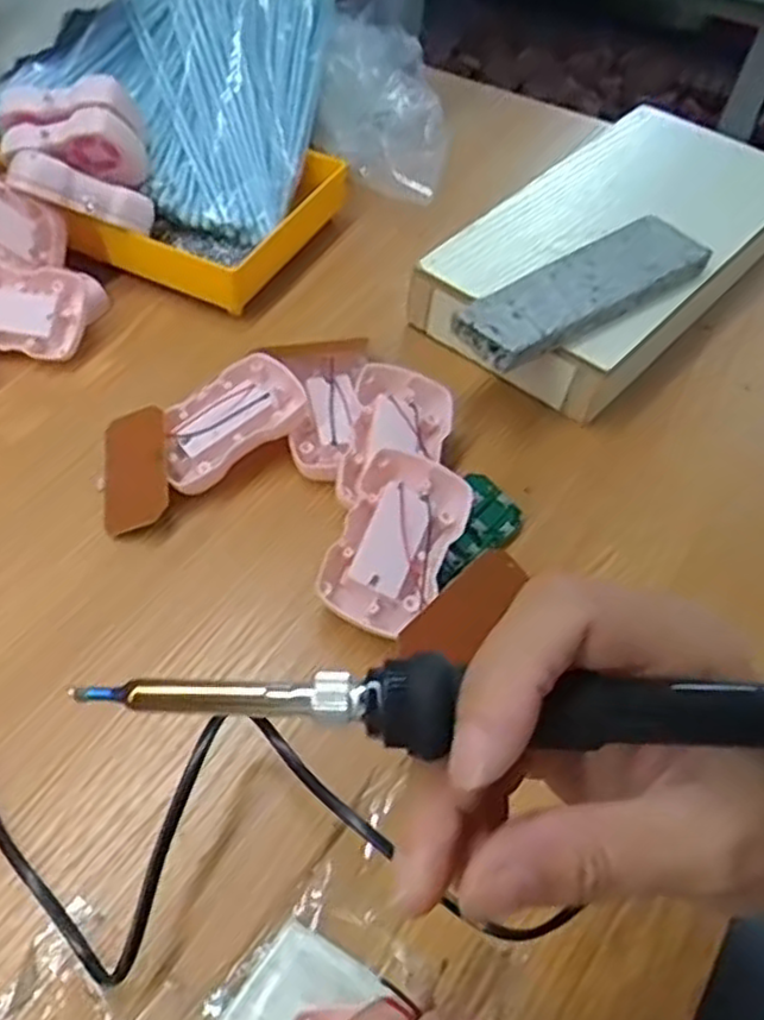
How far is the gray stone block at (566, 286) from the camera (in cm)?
45.5
